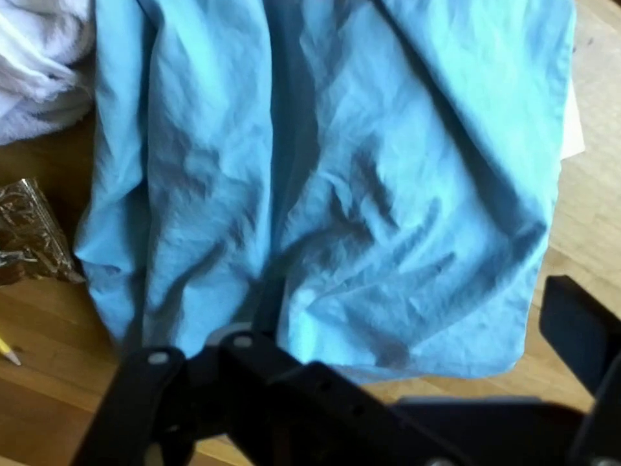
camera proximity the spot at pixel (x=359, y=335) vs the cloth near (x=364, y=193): The cloth near (x=364, y=193).
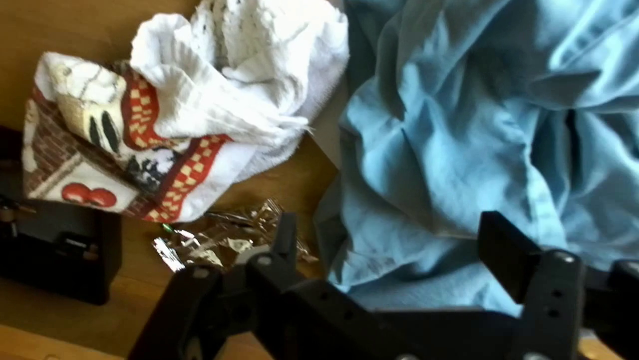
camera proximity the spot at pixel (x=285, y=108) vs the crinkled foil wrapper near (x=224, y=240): The spot at pixel (x=285, y=108).
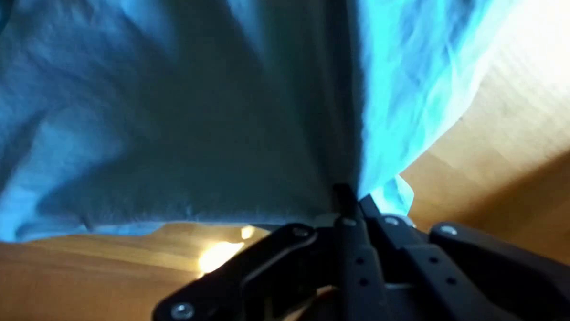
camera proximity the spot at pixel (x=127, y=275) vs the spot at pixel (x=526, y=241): The spot at pixel (x=127, y=275).
